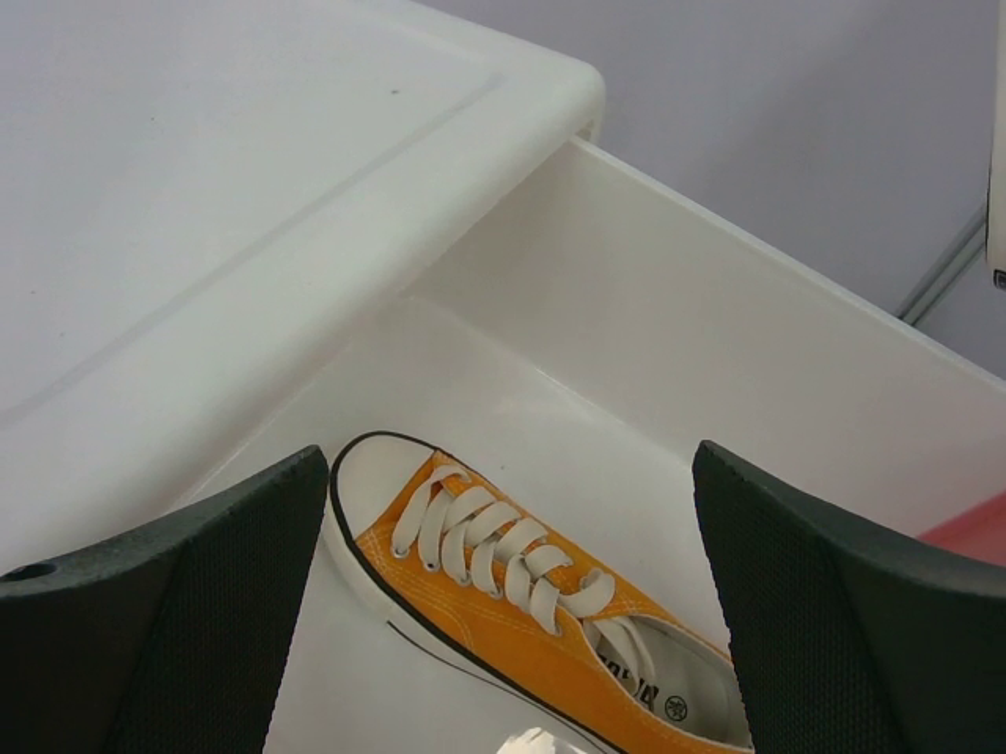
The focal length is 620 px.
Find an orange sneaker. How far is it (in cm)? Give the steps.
Location: (497, 596)
Opposite edges: (487, 681), (582, 550)
Size in pixels = √((582 − 487)² + (681 − 550)²) = 162 px
True size ≈ 7.8 cm
Depth = focal length × true size / size in pixels = 620 × 7.8 / 162 = 29.9 cm
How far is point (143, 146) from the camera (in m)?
0.23
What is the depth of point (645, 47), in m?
0.55
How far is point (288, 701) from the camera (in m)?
0.29
